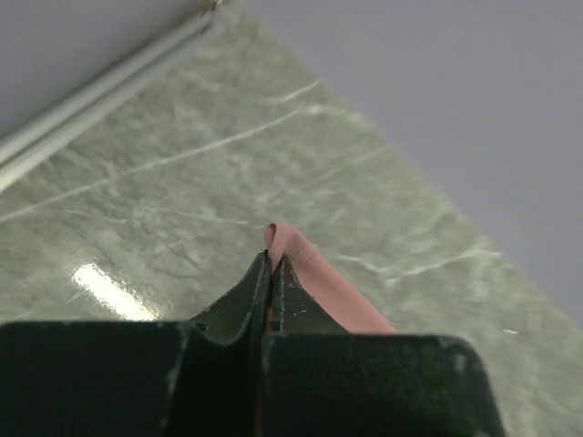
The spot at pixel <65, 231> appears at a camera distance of 27.4cm.
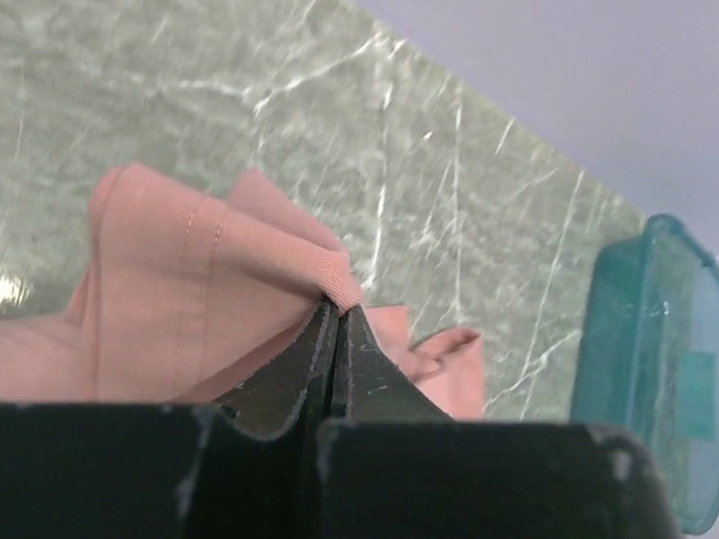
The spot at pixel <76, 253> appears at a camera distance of 36.7cm.
